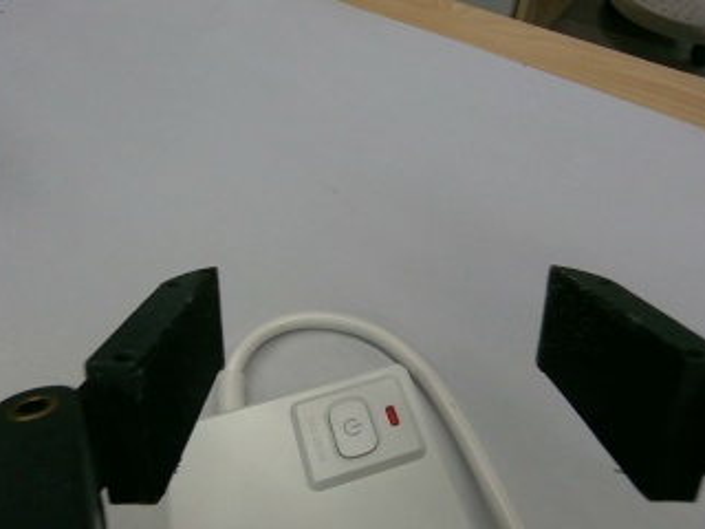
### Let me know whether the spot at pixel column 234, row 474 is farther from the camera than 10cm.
yes

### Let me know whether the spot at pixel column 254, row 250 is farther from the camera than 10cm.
yes

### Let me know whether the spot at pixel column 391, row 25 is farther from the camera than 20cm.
yes

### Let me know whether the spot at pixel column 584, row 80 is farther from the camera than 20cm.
yes

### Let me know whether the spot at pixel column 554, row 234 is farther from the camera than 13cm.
yes

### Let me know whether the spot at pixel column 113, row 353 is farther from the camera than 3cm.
yes

